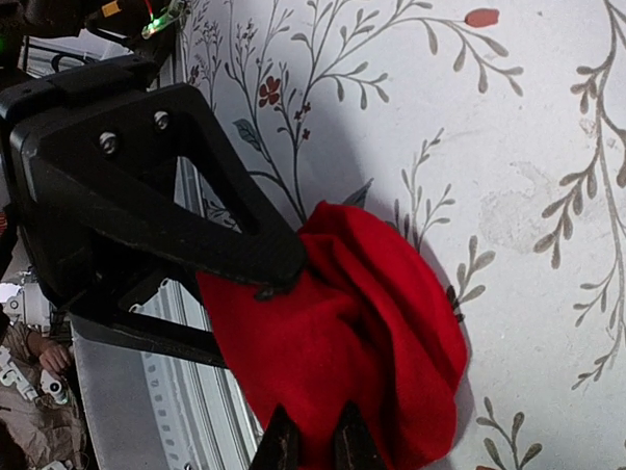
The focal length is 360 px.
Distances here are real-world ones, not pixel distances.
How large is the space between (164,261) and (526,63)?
0.150 meters

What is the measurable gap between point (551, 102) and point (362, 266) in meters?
0.068

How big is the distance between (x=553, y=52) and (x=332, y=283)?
0.091 meters

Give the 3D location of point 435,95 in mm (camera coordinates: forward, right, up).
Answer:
(95, 36, 41)

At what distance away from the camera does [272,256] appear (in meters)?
0.092

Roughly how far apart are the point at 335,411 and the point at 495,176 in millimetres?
71

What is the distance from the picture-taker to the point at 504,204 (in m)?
0.081

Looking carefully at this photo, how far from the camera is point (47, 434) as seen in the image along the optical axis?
2.082 feet

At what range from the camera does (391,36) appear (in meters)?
0.106

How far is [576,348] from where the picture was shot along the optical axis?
65 mm

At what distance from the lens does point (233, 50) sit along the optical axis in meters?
0.176

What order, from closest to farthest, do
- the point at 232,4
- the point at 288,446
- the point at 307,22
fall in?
the point at 288,446, the point at 307,22, the point at 232,4

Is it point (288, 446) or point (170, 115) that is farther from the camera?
point (170, 115)

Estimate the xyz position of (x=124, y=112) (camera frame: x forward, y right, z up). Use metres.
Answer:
(0.088, -0.054, 0.035)

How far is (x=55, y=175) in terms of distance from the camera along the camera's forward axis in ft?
0.231

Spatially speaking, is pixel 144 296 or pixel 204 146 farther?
pixel 144 296

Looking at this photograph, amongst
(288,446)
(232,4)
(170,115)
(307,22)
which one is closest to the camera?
(288,446)

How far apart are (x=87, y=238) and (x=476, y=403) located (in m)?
0.134

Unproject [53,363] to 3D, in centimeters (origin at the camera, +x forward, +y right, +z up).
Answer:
(70.9, -67.4, -33.3)

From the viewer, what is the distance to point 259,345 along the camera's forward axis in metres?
0.090

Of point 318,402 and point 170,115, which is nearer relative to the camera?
point 318,402

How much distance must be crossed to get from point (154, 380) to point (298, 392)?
0.630 feet

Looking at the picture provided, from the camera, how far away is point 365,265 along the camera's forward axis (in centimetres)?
10.0
